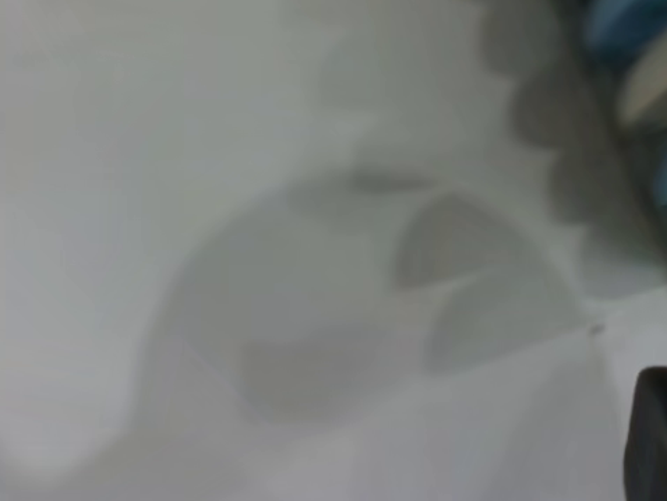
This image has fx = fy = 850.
- depth to the point at [205, 434] (inches): 11.6
- the point at [232, 381] distance from viewpoint (inches): 11.9
- the point at [535, 223] depth (inches): 14.8
- larger camera distance the point at [98, 325] or the point at [568, 197]: point at [568, 197]
- sensor-to-point at [461, 196] distance (inches): 14.3
- the point at [106, 179] depth (inches): 11.8
- distance between the point at [461, 196] and the point at [232, 381] (inches): 5.1
